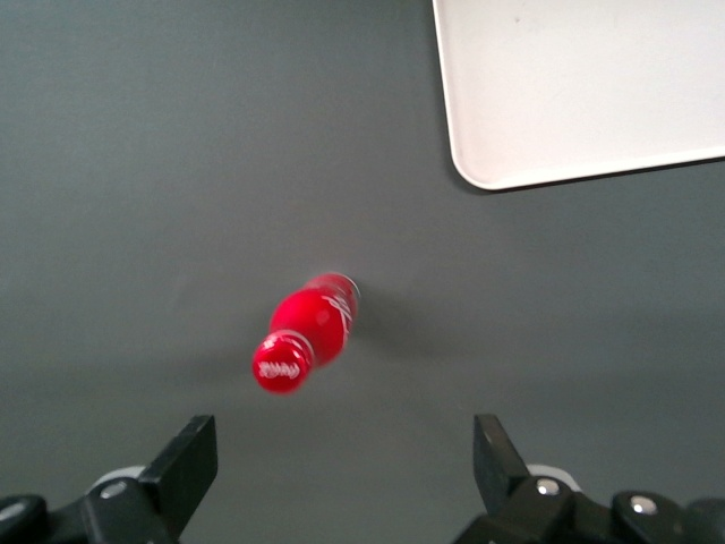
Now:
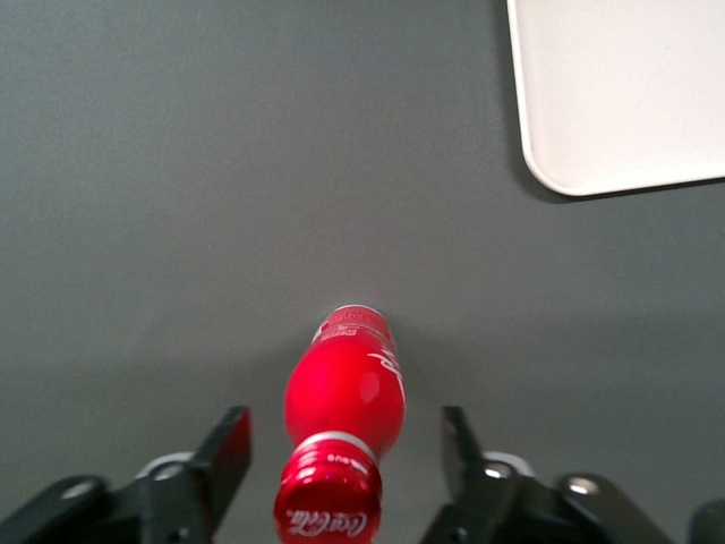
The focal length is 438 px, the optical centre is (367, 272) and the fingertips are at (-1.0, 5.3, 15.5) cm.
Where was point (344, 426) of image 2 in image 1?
[296, 331]
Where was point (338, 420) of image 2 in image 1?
[293, 328]
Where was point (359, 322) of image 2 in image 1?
[328, 282]
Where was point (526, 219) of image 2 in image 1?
[455, 206]
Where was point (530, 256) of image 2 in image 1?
[459, 235]
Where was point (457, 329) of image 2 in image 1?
[408, 292]
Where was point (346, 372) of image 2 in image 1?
[308, 305]
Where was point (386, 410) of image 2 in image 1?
[331, 333]
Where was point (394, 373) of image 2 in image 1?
[339, 310]
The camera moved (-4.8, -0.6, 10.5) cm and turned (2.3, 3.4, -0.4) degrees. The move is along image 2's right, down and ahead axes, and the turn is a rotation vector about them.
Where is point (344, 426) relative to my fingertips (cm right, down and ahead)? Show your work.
Same point in image 1: (296, 331)
Lens distortion: small
Without the rotation = (296, 331) rotated by (-2.3, -3.4, 0.4) degrees = (268, 349)
Shift in y = 349 - 426 = -77 px
Pixels from centre = 349 - 272 = 77 px
Depth = (focal length × move down - pixels from centre × move ahead) / shift = (438 × (-0.6) - 77 × 10.5) / (-77) = (-262.8 - 808.5) / (-77) = -1071.3 / (-77) = 13.9 cm
Right of the camera = (x - centre x) × depth / focal length = (344 - 367) × 13.9 / 438 = -0.7 cm
Down from the camera = (y - centre y) × depth / focal length = (426 - 272) × 13.9 / 438 = 4.9 cm
Offset = (right, down, depth) - fingertips = (-0.7, 4.9, 13.9) - (-1.0, 5.3, 15.5) = (0.3, -0.4, -1.6) cm
Would closing now pinch that exact spot? yes
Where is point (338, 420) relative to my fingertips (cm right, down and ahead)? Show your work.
Same point in image 1: (293, 328)
Lens distortion: small
Without the rotation = (293, 328) rotated by (-2.3, -3.4, 0.4) degrees = (265, 346)
Shift in y = 346 - 420 = -74 px
Pixels from centre = 346 - 272 = 74 px
Depth = (focal length × move down - pixels from centre × move ahead) / shift = (438 × (-0.6) - 74 × 10.5) / (-74) = (-262.8 - 777) / (-74) = -1039.8 / (-74) = 14.1 cm
Right of the camera = (x - centre x) × depth / focal length = (338 - 367) × 14.1 / 438 = -0.9 cm
Down from the camera = (y - centre y) × depth / focal length = (420 - 272) × 14.1 / 438 = 4.8 cm
Offset = (right, down, depth) - fingertips = (-0.9, 4.8, 14.1) - (-1.0, 5.3, 15.5) = (0.1, -0.5, -1.4) cm
Would closing now pinch that exact spot? yes
